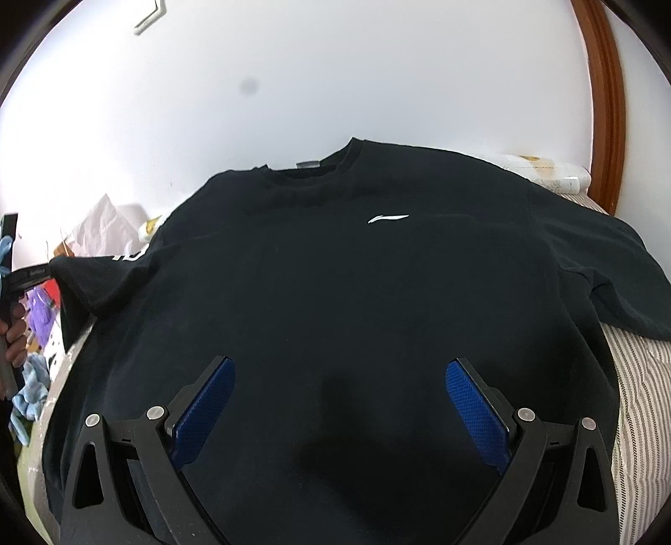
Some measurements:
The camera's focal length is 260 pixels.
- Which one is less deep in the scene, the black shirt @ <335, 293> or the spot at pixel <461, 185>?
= black shirt @ <335, 293>
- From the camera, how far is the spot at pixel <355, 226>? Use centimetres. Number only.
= 28.2
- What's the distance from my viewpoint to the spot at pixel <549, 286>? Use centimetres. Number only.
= 14.8
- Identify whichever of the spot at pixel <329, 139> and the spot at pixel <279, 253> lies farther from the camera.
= spot at pixel <329, 139>
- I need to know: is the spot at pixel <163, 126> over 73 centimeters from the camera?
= no
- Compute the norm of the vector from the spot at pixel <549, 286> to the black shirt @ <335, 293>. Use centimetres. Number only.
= 17.3
